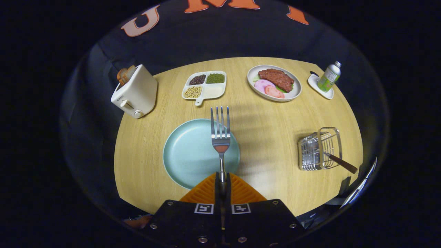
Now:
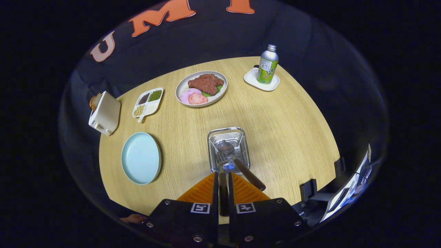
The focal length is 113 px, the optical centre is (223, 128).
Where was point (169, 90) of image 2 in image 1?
[231, 76]
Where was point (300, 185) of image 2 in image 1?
[342, 180]
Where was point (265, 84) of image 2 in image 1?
[324, 92]
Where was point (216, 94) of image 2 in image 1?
[290, 92]
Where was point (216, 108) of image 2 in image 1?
[293, 106]
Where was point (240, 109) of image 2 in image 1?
[312, 111]
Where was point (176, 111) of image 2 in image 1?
[249, 100]
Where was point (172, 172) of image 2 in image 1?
[248, 171]
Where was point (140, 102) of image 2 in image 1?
[191, 83]
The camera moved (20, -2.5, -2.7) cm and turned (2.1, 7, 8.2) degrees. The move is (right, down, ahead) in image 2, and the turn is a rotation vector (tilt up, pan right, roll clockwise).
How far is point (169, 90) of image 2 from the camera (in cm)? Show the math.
Same point in image 1: (231, 76)
Lens distortion: too large to triangulate
Depth ≈ 45.5 cm
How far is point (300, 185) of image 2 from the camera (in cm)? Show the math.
Same point in image 1: (342, 180)
Lens distortion: too large to triangulate
Depth ≈ 22.8 cm
